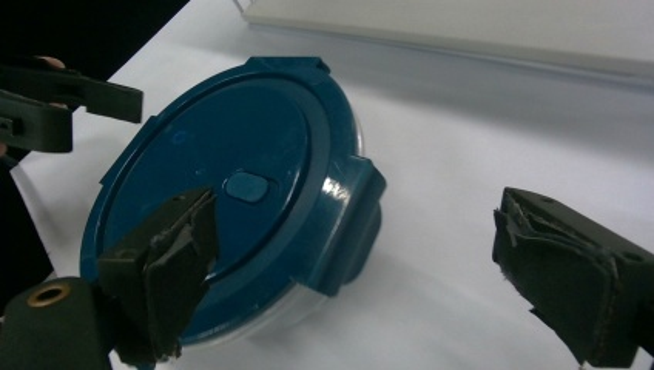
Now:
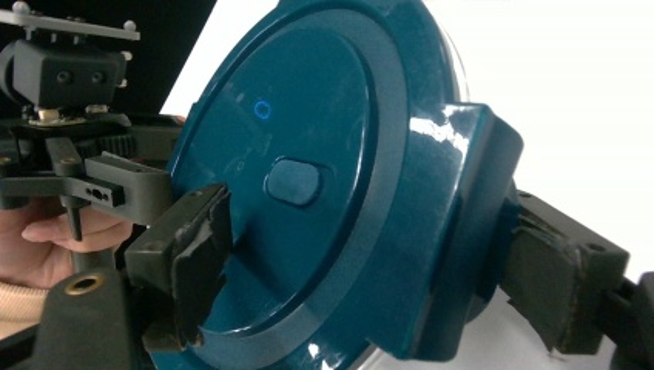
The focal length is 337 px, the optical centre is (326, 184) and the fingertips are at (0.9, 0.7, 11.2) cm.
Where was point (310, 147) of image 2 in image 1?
[263, 166]
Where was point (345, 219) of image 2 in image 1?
[282, 213]
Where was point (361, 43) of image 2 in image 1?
[306, 109]
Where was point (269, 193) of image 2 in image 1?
[226, 192]
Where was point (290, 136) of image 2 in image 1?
[249, 157]
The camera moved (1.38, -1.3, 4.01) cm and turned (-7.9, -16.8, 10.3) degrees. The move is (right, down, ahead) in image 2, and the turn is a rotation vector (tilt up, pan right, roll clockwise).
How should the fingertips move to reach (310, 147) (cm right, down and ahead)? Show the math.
In image 1: (263, 166)
Lens distortion: small
Corrected for the turn = (263, 166) rotated by (7.9, 16.8, -10.3) degrees = (356, 122)
Shift in x = 356 - 310 = 46 px
Pixels from centre = 356 - 326 = 30 px
Depth = (focal length * move right - pixels from centre * move ahead) / shift = (337 * 1.38 - 30 * 4.01) / 46 = (465.06 - 120.3) / 46 = 344.76 / 46 = 7.5 cm
Right of the camera = (x - centre x) * depth / focal length = (310 - 326) * 7.5 / 337 = -0.4 cm
Down from the camera = (y - centre y) * depth / focal length = (147 - 184) * 7.5 / 337 = -0.8 cm
From the fingertips = (right, down, depth) - fingertips = (-0.4, -0.8, 7.5) - (0.9, 0.7, 11.2) = (-1.3, -1.5, -3.7) cm
Is that point where the fingertips would close? no
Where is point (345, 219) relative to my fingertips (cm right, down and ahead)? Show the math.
In image 1: (282, 213)
Lens distortion: small
Corrected for the turn = (282, 213) rotated by (7.9, 16.8, -10.3) degrees = (383, 165)
Shift in y = 165 - 219 = -54 px
Pixels from centre = 165 - 184 = -19 px
Depth = (focal length * move down - pixels from centre * move ahead) / shift = (337 * (-1.3) - (-19) * 4.01) / (-54) = (-438.1 - (-76.19)) / (-54) = -361.91 / (-54) = 6.7 cm
Right of the camera = (x - centre x) * depth / focal length = (345 - 326) * 6.7 / 337 = 0.4 cm
Down from the camera = (y - centre y) * depth / focal length = (219 - 184) * 6.7 / 337 = 0.7 cm
From the fingertips = (right, down, depth) - fingertips = (0.4, 0.7, 6.7) - (0.9, 0.7, 11.2) = (-0.5, 0.0, -4.5) cm
Is that point where the fingertips would close? maybe
